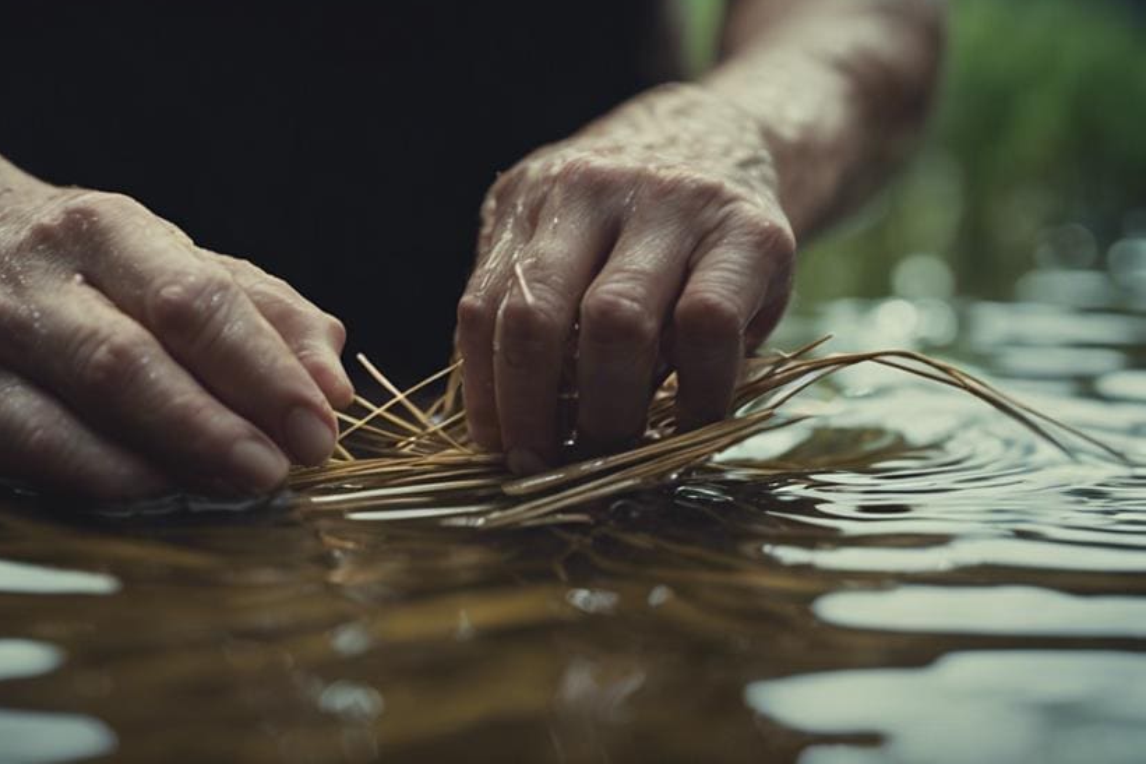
In camera coordinates, the bundle of dried reeds has a depth of 64.7cm.
